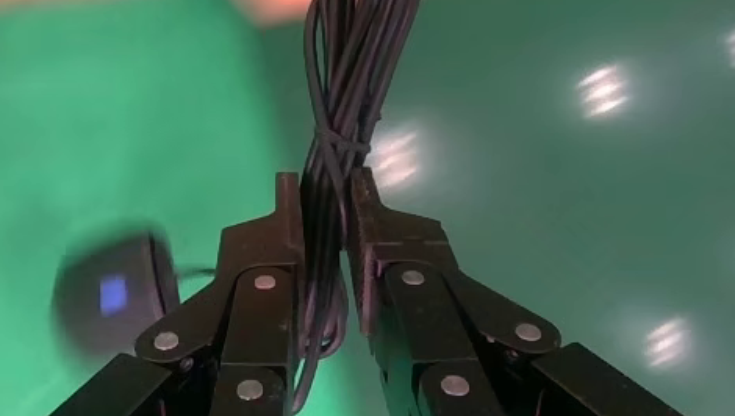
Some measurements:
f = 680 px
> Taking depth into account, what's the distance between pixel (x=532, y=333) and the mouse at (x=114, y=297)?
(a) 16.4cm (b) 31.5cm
b
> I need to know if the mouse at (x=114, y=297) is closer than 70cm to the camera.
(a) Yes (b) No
a
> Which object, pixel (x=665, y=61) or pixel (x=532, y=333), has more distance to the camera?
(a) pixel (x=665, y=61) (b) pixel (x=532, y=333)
a
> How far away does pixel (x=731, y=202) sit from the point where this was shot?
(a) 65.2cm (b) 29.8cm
a
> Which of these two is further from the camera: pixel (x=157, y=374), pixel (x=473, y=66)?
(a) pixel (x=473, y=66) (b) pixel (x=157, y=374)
a
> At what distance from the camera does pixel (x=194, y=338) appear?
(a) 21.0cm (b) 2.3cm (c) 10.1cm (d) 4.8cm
c
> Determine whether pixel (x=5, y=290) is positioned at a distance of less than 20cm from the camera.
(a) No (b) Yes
a
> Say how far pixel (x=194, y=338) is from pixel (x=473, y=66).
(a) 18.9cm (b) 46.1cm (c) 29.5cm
b
